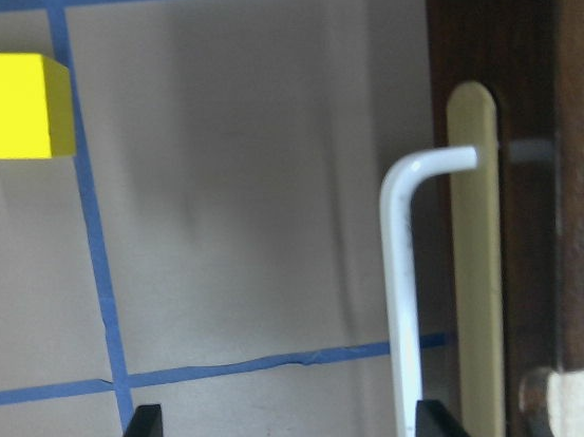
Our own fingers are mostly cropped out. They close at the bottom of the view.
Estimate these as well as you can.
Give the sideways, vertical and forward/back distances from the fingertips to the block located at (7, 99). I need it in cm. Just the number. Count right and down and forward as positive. -13.4, -12.0, +9.8
